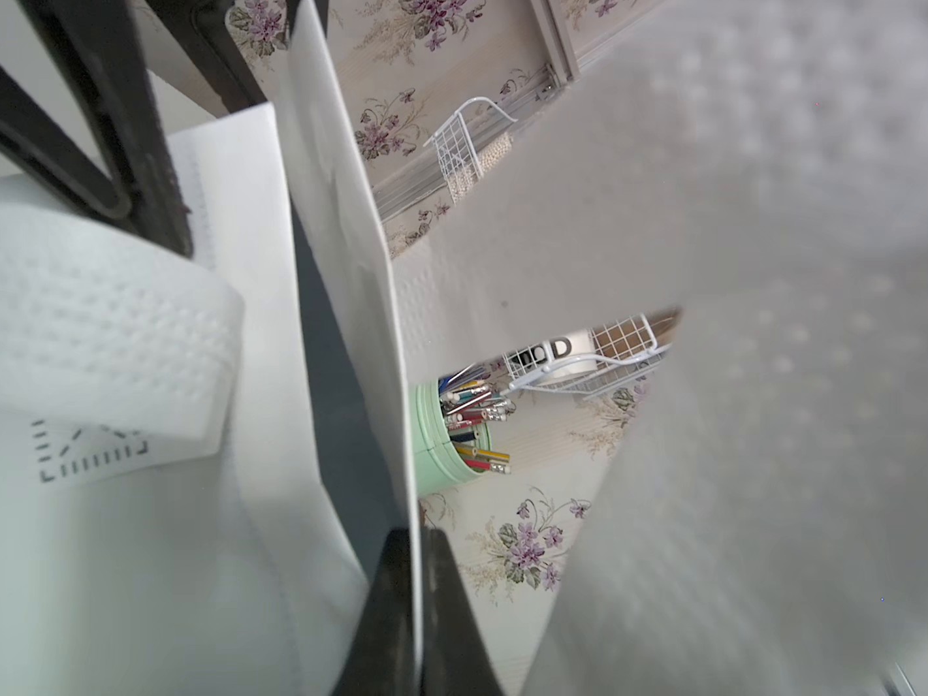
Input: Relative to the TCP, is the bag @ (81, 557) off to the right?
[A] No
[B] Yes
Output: A
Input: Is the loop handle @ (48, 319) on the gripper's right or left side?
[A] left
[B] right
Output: A
